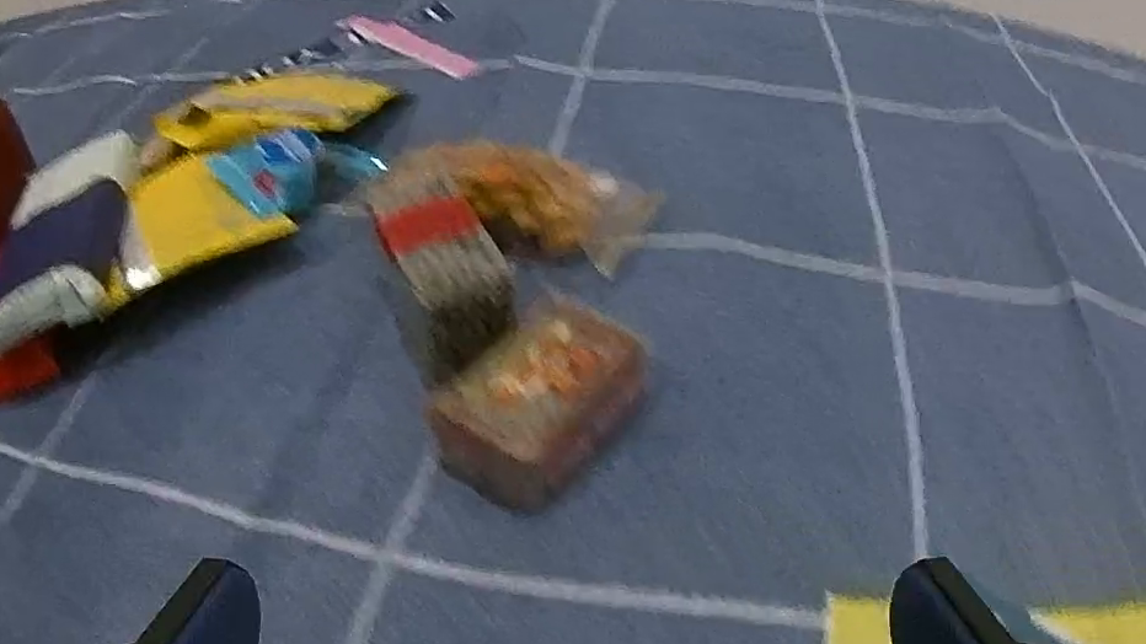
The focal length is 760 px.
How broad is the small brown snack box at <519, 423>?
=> 0.036 metres.
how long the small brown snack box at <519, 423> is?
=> 0.055 metres.
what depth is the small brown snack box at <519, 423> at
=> 0.173 metres.
